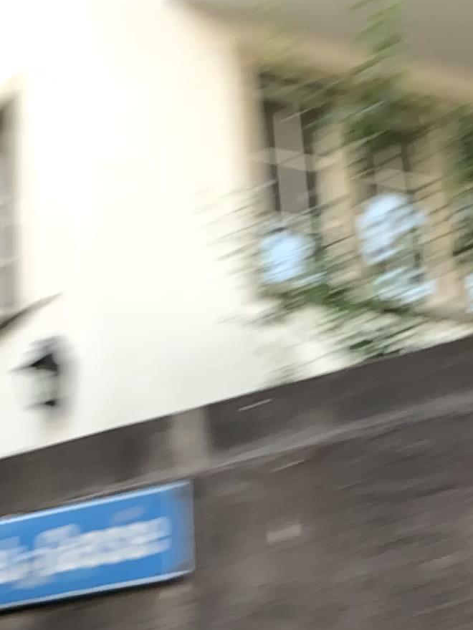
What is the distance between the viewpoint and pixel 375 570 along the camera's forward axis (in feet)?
7.12

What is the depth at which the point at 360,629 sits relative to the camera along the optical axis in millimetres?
2136

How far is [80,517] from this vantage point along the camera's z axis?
250 cm

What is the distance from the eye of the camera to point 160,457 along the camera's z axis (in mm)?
2491

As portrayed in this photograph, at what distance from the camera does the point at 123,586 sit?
2.39m

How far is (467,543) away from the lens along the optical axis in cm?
211

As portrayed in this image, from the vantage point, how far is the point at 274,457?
2361mm

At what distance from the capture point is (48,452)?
265 centimetres
